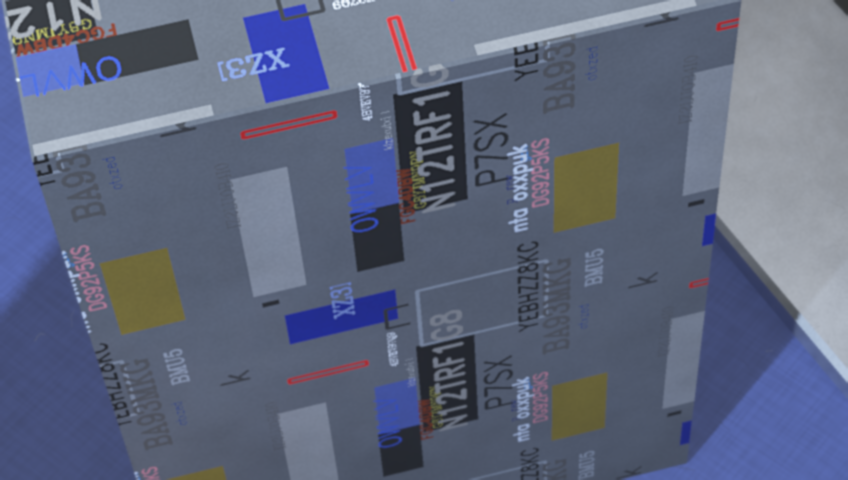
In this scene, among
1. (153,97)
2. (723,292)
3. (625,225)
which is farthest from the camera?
(723,292)

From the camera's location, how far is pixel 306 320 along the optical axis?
55.2 cm

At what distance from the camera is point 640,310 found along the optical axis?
0.589 m

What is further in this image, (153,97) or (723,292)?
(723,292)

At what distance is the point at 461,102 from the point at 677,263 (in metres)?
0.105

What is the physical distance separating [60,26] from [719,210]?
278mm

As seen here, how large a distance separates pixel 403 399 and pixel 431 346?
0.025 metres

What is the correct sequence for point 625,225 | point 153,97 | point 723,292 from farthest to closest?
point 723,292 > point 625,225 > point 153,97

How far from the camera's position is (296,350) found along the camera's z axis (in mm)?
563

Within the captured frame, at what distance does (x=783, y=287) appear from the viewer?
691mm

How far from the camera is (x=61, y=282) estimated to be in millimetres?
718

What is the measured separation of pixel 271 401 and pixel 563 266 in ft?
0.277

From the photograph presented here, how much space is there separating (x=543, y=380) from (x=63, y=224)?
164mm

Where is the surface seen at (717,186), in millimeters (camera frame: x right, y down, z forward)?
(72, -13, 549)

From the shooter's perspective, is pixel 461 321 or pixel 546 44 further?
pixel 461 321

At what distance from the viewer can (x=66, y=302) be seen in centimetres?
71.3

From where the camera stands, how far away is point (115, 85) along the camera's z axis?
1.585 feet

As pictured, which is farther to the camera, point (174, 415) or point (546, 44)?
point (174, 415)

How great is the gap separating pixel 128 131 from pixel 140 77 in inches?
0.57

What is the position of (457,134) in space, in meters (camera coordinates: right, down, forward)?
(0.008, -0.024, 0.504)

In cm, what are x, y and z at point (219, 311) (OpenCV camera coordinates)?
(-4.9, 1.7, 53.9)

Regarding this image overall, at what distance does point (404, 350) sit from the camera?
57.6 centimetres

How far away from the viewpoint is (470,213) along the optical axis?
0.532 meters
